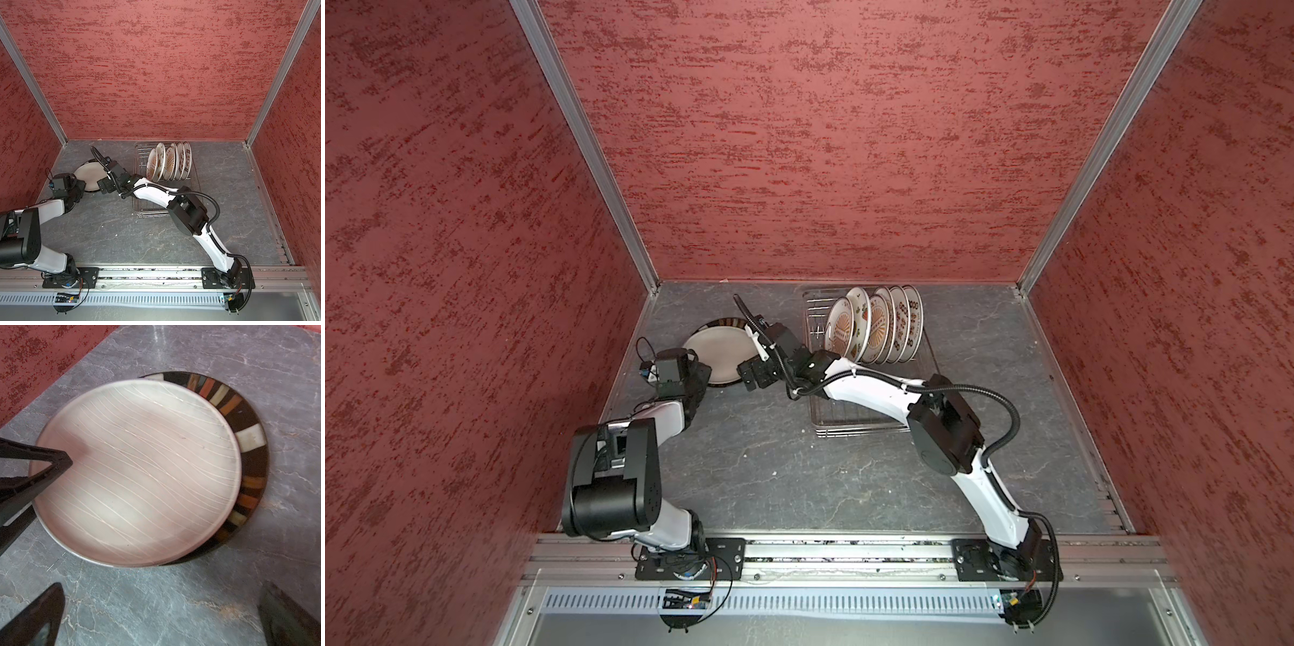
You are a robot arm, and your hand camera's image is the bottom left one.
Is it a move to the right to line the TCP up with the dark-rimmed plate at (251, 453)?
yes

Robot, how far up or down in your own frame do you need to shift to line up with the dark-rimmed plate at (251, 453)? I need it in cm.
2.0 cm up

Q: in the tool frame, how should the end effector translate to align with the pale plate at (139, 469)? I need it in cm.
1.8 cm to the left / 0.2 cm up

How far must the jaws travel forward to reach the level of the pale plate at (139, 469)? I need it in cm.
approximately 13.8 cm

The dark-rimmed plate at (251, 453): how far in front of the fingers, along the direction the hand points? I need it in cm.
approximately 13.1 cm

